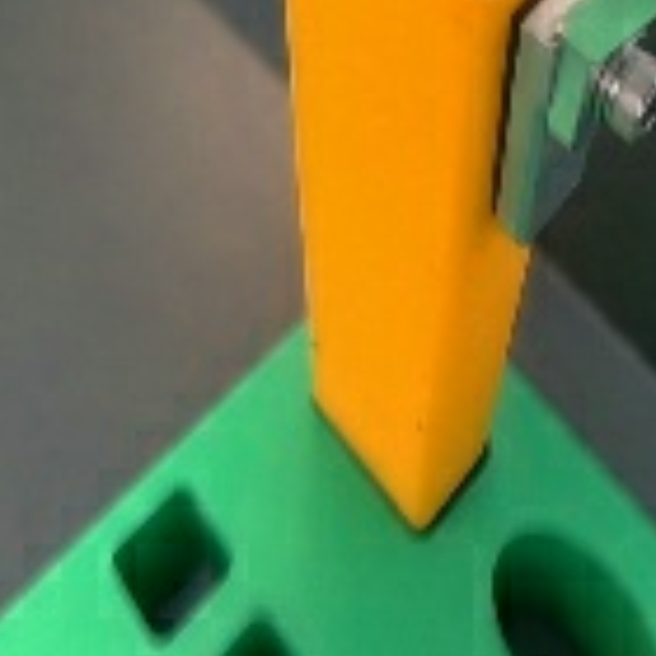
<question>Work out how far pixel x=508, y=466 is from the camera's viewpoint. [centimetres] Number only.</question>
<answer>23</answer>
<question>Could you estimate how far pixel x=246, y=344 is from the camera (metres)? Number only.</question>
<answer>0.31</answer>
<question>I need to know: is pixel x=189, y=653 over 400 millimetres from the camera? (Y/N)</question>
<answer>N.</answer>
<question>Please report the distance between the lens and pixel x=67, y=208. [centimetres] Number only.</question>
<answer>34</answer>
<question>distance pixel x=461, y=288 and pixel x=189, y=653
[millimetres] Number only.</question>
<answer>117</answer>
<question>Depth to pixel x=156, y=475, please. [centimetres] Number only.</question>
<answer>23</answer>
